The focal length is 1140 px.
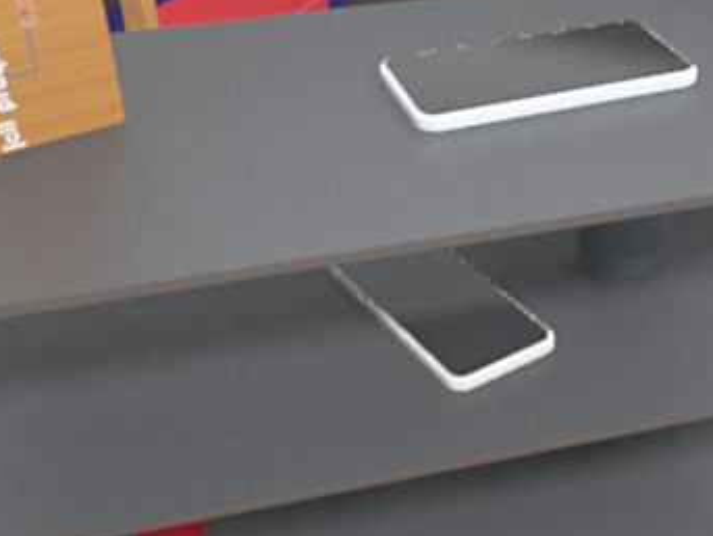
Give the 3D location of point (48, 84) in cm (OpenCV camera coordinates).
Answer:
(-14.4, -8.7, 55.2)

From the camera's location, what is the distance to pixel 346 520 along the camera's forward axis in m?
0.709

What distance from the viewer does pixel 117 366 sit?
0.635 m

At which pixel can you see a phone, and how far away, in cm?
[447,314], 64.1 cm

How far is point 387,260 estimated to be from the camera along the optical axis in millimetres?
687

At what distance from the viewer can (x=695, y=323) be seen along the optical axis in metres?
0.634

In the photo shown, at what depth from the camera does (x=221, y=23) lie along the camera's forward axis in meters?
0.678

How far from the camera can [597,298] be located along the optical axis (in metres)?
0.658

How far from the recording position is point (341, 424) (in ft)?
1.921

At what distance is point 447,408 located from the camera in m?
0.590

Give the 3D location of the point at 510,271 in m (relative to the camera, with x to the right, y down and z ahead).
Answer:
(0.093, 0.002, 0.686)
